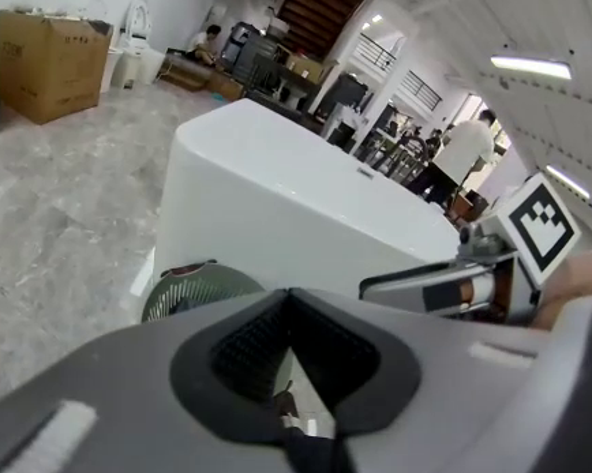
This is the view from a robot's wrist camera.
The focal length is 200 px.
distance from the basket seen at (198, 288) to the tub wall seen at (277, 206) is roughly 33.4 cm
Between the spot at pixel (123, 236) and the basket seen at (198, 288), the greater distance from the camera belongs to the spot at pixel (123, 236).
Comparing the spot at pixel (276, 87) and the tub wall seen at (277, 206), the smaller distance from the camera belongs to the tub wall seen at (277, 206).
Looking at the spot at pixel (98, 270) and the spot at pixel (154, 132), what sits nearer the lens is the spot at pixel (98, 270).
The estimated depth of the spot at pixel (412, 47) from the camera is 209.7 cm.
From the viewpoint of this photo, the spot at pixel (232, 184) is 36.3 cm away.
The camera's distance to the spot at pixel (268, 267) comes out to 51.7 cm.
